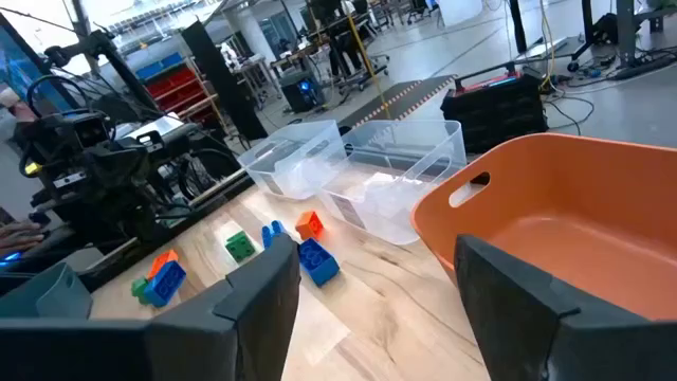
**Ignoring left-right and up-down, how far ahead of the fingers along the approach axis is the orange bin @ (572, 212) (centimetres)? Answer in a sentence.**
Along the tool axis, the orange bin @ (572, 212) sits beyond the tool tip by 17.5 cm.

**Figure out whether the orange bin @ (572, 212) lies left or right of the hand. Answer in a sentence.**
With respect to the fingers, the orange bin @ (572, 212) is located on the right.

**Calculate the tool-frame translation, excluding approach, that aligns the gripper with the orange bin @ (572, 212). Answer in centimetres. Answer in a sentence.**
The alignment correction needed for the orange bin @ (572, 212) in the gripper's own frame is 18.8 cm to the right and 6.4 cm down.

